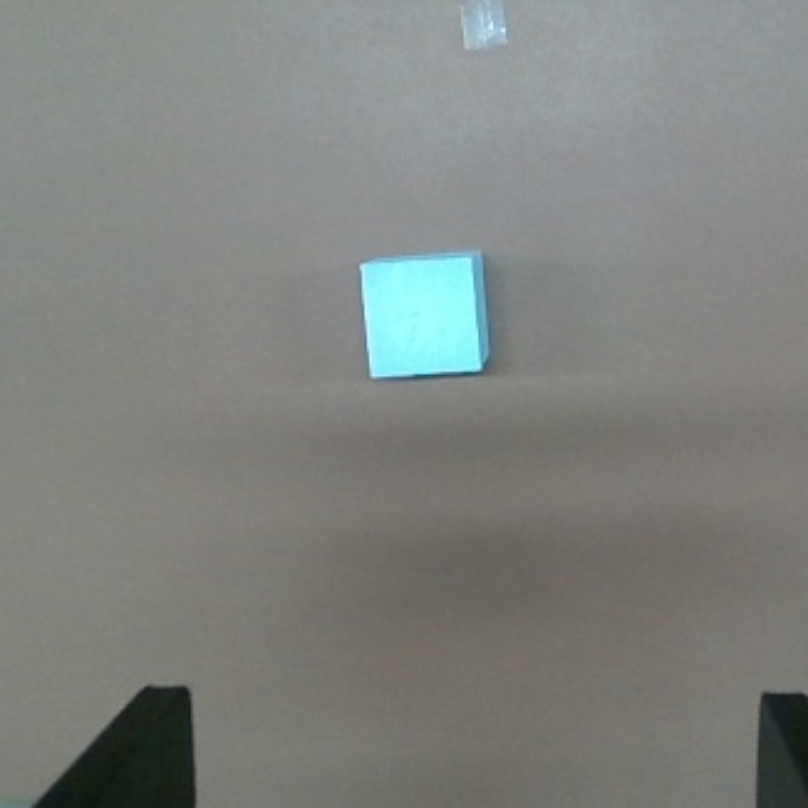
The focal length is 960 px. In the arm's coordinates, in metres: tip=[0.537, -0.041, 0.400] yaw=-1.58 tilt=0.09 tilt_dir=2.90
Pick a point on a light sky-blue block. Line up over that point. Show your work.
Light sky-blue block: at (425, 306)
Spot straight below the gripper: (537, 332)
Error right in the picture ≈ -0.057 m
Error up in the picture ≈ 0.023 m
Picture right, in the arm's axes = (cos(yaw), sin(yaw)) = (cos(-1.58), sin(-1.58)) = (-0.009, -1.000)
Picture up, in the arm's axes = (-sin(yaw), cos(yaw)) = (1.000, -0.009)
Move = error right * picture right + error up * picture up = -0.057 * (-0.009, -1.000) + 0.023 * (1.000, -0.009) = (0.024, 0.057) m
New position = tip + move = (0.537, -0.041) + (0.024, 0.057) = (0.561, 0.016) m
Length of the move = sqrt(0.024^2 + 0.057^2) = 0.062 m
Lined up before moving (within 0.02 m)? 0.062 >= 0.02, so no
